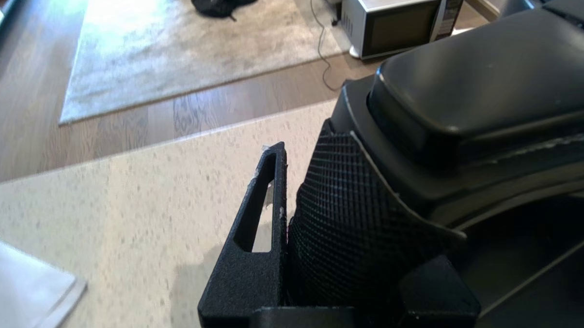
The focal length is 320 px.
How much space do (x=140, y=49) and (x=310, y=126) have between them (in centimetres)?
193.6

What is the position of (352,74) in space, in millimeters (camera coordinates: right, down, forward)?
(312, -468, 1633)

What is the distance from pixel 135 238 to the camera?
256 mm

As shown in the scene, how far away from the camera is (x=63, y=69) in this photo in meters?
1.81

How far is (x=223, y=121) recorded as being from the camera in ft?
5.08

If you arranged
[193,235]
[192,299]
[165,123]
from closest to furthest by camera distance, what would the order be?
1. [192,299]
2. [193,235]
3. [165,123]

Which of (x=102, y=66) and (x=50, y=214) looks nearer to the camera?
(x=50, y=214)

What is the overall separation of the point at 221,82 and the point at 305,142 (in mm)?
1499

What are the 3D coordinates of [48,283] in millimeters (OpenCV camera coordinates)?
(-187, 92, 236)

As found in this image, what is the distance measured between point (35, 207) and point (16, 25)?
2.65m

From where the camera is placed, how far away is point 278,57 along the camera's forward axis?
1.76 meters

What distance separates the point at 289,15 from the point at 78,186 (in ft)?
6.39

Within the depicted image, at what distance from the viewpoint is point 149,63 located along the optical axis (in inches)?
70.96

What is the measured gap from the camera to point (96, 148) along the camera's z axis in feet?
4.82

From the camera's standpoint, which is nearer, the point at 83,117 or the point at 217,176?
the point at 217,176

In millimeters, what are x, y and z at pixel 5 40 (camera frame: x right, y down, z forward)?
(-1873, -809, 2033)

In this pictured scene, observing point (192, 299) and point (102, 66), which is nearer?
point (192, 299)

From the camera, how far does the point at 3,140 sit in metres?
1.55

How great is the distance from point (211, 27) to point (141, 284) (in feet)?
6.61

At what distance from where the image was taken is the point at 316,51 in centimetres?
176.6

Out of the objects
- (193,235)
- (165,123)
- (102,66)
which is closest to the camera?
(193,235)

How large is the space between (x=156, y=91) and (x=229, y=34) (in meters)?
0.59

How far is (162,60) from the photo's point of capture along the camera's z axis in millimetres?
1809
